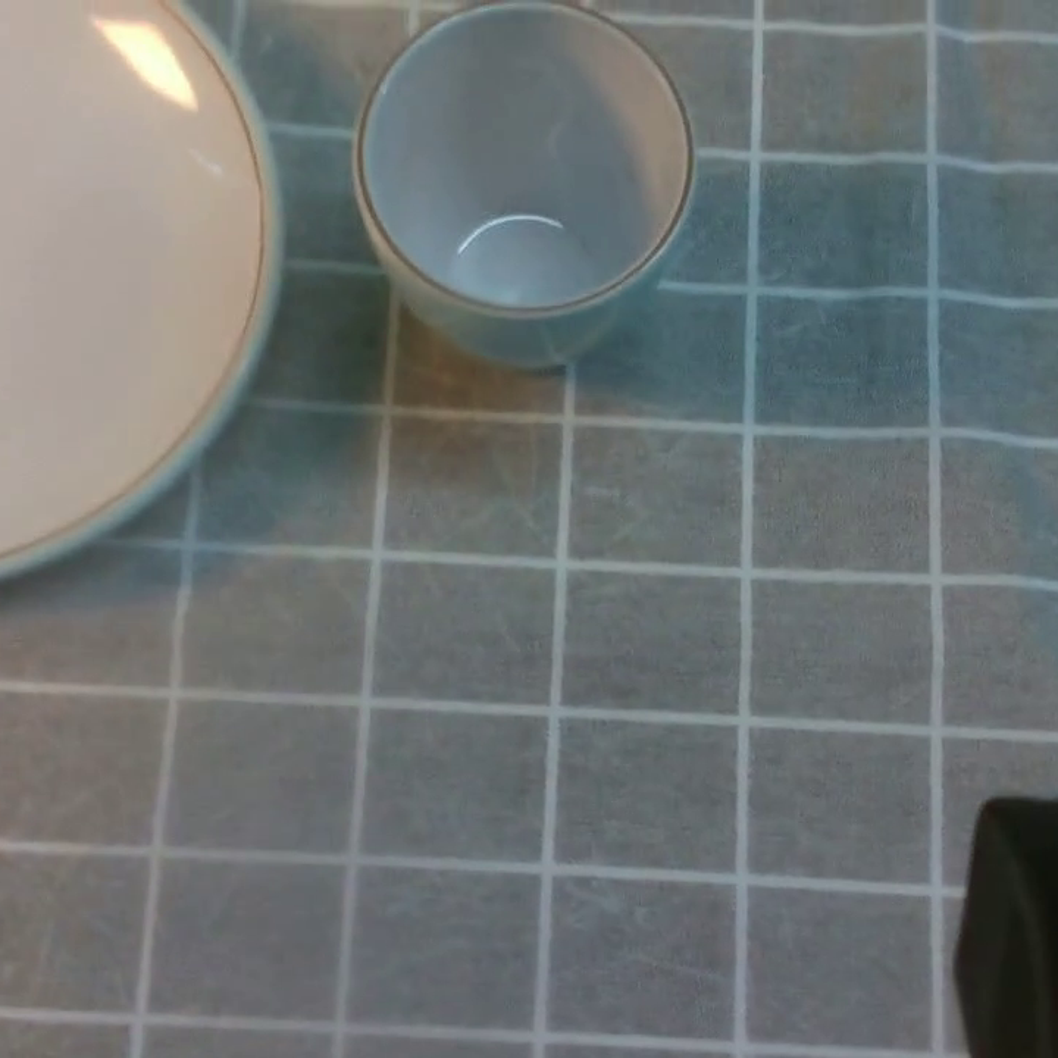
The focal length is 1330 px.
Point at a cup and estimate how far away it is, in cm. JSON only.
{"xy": [520, 175], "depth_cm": 35.3}
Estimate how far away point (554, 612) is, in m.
0.346
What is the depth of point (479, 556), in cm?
34.9
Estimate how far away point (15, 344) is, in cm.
35.0
